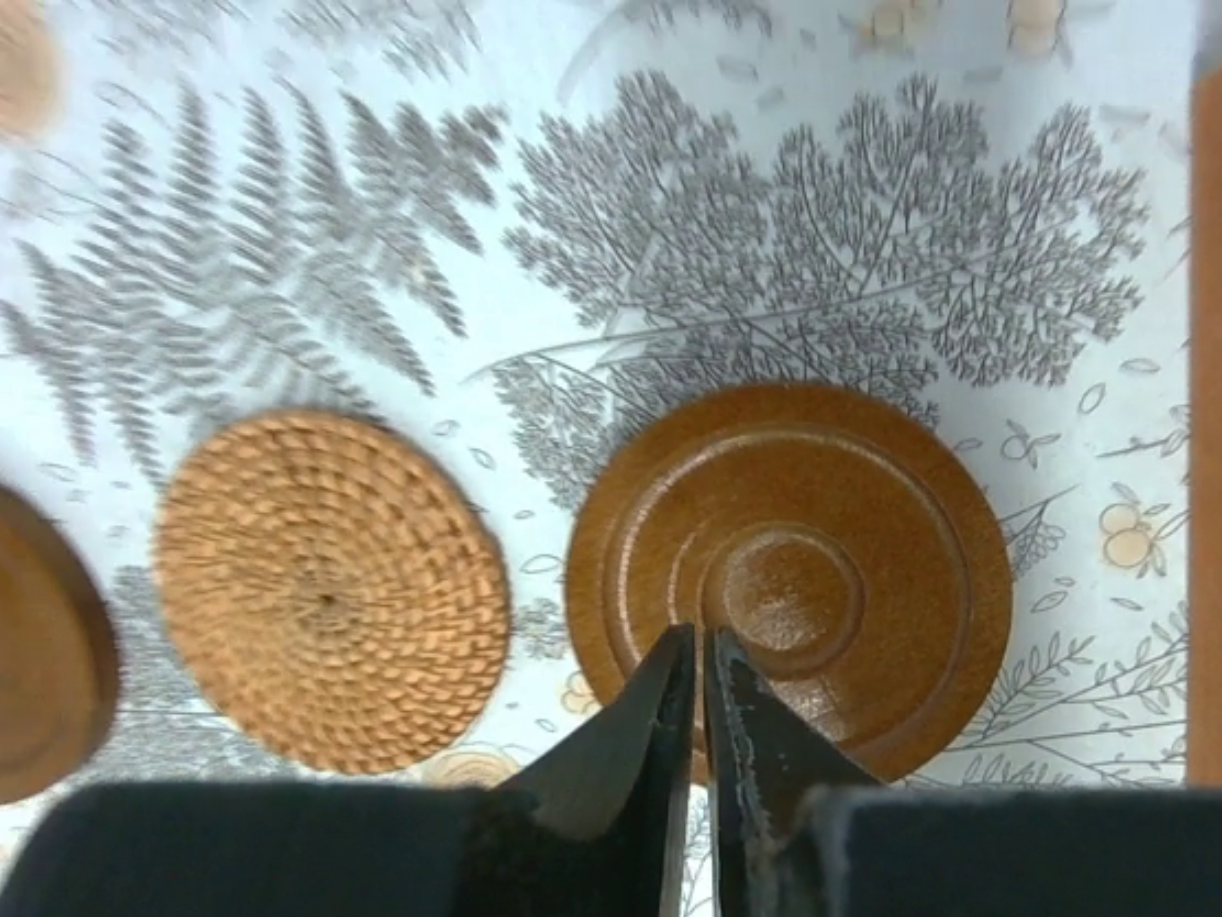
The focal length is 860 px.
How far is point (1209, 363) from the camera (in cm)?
18.2
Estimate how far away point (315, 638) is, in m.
0.24
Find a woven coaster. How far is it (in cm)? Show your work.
Pixel: (330, 577)
Edges: (178, 471), (481, 707)
Size in the image = sqrt((481 - 178)^2 + (707 - 471)^2) = 384 px
Real size: about 10.6 cm
Distance = focal length * real size / size in the image = 860 * 10.6 / 384 = 23.7 cm
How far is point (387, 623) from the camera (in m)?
0.24
